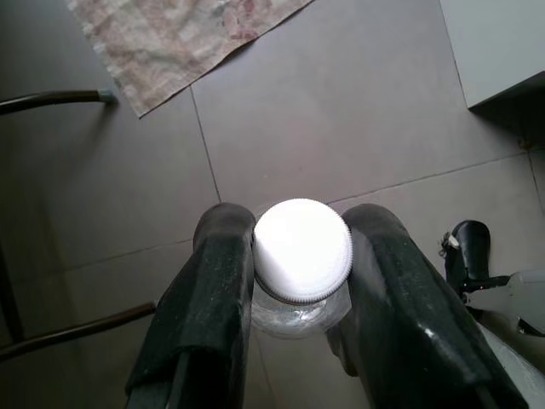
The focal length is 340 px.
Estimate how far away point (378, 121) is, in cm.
63.4
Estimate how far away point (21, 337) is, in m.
0.66
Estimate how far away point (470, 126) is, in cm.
62.5
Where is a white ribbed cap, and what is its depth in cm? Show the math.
Pixel: (303, 240)
Opposite edges: (303, 198), (303, 302)
Apparent size = 302 - 198 = 104 px
Real size ≈ 2.7 cm
Depth = focal length · real size / apparent size = 340 · 2.7 / 104 = 8.8 cm
